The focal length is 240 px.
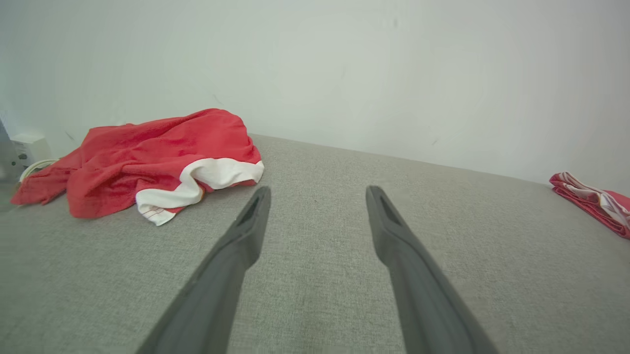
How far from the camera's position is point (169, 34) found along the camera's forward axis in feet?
1.71

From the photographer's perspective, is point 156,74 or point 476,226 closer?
point 476,226

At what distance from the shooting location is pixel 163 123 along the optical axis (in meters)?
0.33

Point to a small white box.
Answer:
(29, 147)

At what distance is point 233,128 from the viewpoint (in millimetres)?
347

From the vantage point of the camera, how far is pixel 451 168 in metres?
0.43

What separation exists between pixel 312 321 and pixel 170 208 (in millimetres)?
164

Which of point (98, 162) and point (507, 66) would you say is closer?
point (98, 162)

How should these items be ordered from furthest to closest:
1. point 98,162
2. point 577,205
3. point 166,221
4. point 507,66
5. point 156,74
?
point 156,74 → point 507,66 → point 577,205 → point 98,162 → point 166,221

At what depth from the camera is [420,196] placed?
307 millimetres

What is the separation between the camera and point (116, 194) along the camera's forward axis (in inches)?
9.13

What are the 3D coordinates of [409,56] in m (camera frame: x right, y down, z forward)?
(0.209, -0.243, 0.510)

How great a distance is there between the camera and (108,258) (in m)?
0.19

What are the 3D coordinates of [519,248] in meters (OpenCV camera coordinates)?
(0.220, 0.084, 0.245)

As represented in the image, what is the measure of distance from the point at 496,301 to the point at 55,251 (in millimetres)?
365

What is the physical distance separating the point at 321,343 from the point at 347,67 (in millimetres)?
509

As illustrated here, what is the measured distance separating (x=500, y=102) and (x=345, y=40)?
0.38m

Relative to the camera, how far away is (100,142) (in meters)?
0.28
